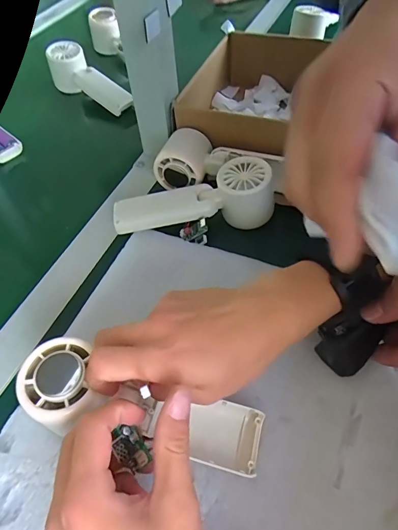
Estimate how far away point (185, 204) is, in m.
0.36
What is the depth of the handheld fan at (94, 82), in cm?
55.8
